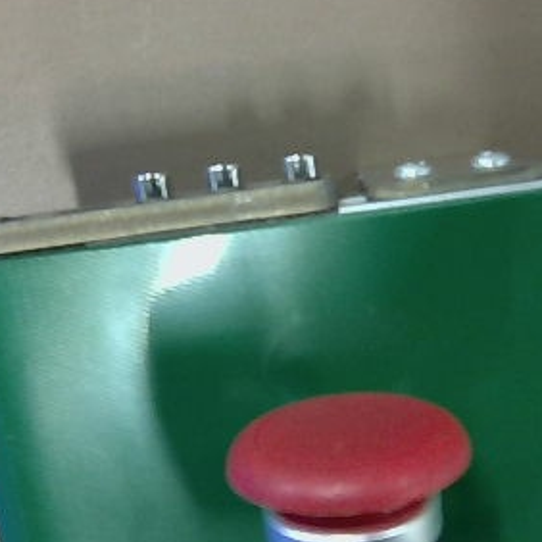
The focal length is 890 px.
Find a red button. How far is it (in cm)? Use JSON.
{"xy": [343, 456], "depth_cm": 13.8}
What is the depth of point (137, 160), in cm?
23.2
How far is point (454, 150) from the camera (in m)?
0.229
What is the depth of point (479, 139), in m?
0.229
